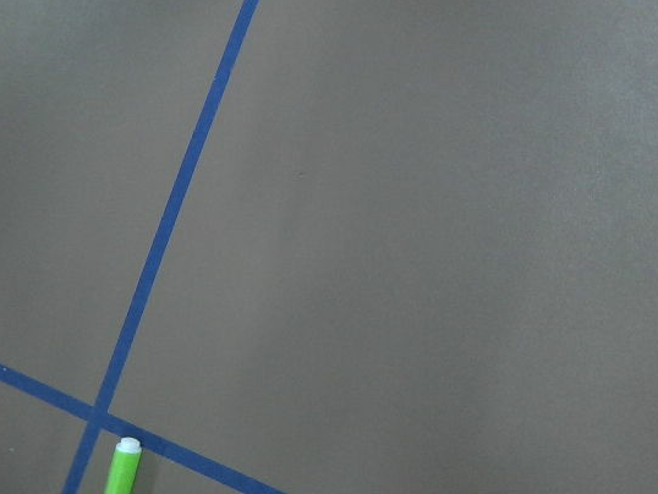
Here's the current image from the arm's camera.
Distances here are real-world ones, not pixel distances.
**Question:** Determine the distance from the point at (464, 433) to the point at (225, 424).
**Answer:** 13.9 centimetres.

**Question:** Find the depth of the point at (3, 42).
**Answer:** 41.0 centimetres.

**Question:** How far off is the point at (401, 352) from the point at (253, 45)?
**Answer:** 21.8 centimetres.

